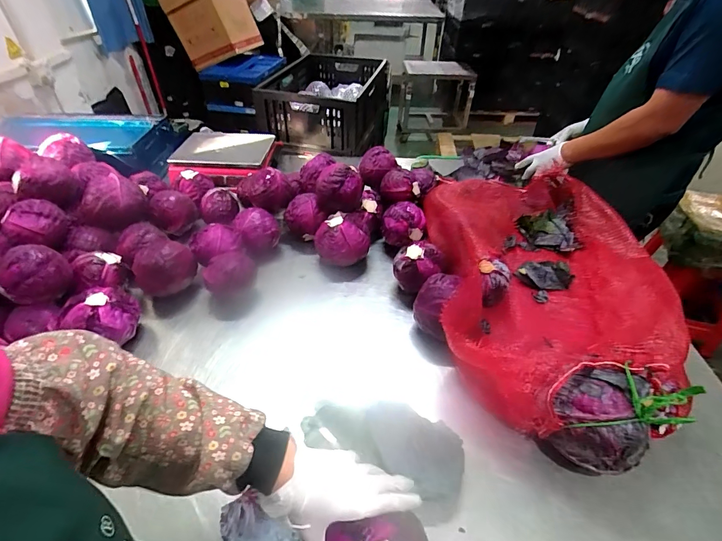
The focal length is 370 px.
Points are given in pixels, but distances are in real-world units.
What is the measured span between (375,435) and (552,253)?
2.319 feet

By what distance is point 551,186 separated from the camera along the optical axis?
45.85 inches

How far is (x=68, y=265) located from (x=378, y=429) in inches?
27.45

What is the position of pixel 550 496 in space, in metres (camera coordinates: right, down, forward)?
(0.294, 0.351, 0.580)

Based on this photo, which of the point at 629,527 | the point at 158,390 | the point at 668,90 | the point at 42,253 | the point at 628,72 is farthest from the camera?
the point at 628,72

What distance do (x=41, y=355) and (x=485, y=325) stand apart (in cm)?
71.2

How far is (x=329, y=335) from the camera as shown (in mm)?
827

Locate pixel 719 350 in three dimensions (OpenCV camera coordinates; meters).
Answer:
(1.599, 0.357, 1.668)

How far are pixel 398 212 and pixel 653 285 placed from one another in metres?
0.59

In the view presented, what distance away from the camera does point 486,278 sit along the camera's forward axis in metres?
0.80

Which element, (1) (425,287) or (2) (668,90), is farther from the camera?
(2) (668,90)

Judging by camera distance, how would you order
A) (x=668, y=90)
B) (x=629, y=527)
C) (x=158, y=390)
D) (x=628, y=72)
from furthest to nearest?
(x=628, y=72)
(x=668, y=90)
(x=629, y=527)
(x=158, y=390)

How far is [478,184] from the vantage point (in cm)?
104.4

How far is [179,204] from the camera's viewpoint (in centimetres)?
102.2

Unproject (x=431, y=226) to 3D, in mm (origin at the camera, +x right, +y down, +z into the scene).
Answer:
(179, -111, 948)

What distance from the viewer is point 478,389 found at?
0.70m

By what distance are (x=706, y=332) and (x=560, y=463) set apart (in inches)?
61.53

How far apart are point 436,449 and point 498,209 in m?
0.63

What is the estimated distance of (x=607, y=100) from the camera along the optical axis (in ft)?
3.53

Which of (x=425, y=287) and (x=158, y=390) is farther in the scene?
(x=425, y=287)

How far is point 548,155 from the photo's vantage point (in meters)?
1.15

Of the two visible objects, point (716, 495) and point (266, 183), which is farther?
point (266, 183)

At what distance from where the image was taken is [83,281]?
0.78m
